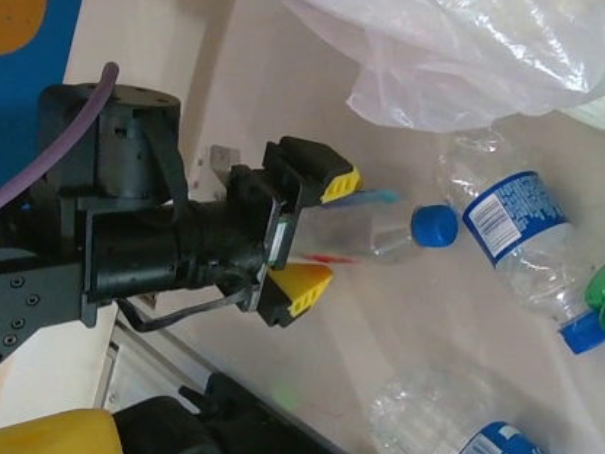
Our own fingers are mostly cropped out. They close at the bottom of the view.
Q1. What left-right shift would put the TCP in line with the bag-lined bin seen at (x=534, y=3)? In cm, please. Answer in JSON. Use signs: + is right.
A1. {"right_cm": 3.0}

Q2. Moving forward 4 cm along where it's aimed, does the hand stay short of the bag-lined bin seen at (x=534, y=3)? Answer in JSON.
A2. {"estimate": true}

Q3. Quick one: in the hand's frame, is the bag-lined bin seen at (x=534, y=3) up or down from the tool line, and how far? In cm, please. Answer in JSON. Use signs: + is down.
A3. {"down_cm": -6.2}

